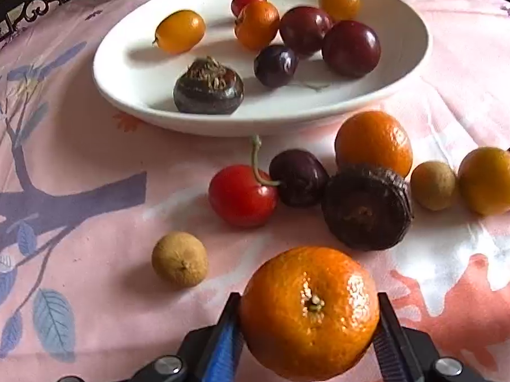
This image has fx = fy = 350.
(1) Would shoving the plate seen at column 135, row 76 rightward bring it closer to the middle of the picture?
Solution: yes
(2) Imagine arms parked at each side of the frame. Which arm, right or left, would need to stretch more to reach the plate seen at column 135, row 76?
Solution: right
